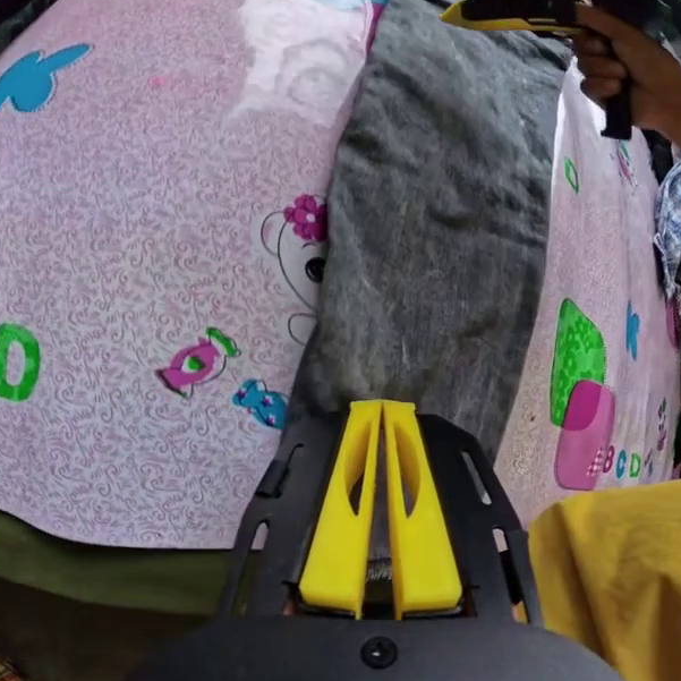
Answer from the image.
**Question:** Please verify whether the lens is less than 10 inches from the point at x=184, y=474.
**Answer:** yes

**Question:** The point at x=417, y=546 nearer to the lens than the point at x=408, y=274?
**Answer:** yes

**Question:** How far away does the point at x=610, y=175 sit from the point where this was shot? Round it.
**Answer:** 13 inches

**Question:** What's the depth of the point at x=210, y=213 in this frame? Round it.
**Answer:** 6 inches

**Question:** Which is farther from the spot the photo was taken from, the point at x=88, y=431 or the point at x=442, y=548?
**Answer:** the point at x=88, y=431

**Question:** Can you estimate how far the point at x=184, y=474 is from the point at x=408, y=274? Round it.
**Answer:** 7 inches

